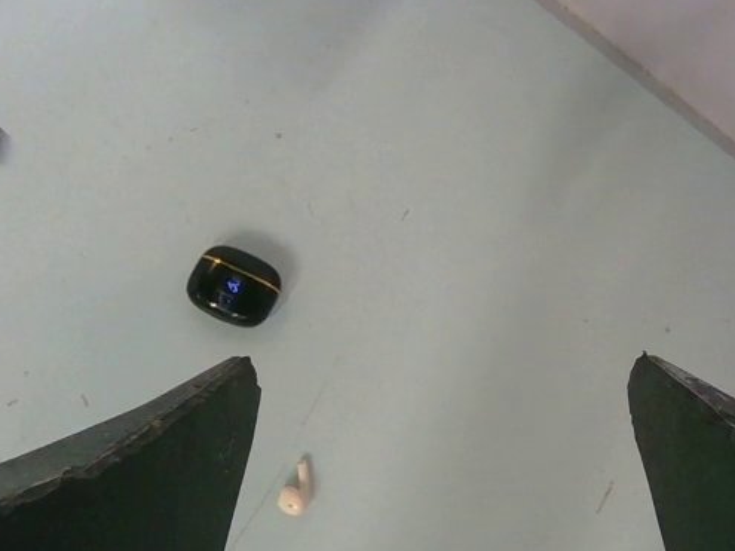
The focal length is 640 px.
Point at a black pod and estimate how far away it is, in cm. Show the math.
Position in the image: (236, 282)
Endpoints: (195, 266), (273, 305)
Apparent size = √((273 - 195)² + (305 - 266)²) = 87 px
Physical size ≈ 5.3 cm
Depth = focal length × physical size / apparent size = 640 × 5.3 / 87 = 39.0 cm
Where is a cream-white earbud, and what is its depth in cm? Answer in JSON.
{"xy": [297, 493], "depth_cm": 38.0}
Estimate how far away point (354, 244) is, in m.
0.442
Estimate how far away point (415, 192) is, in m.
0.465
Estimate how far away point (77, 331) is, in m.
0.381
